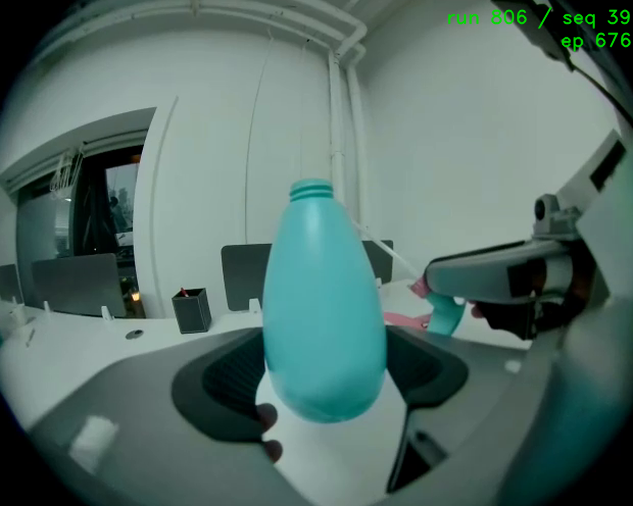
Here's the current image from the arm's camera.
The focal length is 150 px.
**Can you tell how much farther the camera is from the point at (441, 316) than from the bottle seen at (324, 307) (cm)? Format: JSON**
{"result_cm": 4}

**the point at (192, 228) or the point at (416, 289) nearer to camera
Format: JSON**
{"result": "point at (416, 289)"}

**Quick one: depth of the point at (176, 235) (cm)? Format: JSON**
{"result_cm": 54}

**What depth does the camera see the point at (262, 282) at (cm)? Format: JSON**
{"result_cm": 51}

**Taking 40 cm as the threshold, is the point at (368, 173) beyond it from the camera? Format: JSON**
{"result": true}

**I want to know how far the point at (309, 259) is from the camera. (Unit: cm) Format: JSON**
{"result_cm": 6}

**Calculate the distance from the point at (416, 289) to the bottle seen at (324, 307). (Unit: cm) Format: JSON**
{"result_cm": 11}

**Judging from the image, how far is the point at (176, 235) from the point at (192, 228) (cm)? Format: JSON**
{"result_cm": 8}

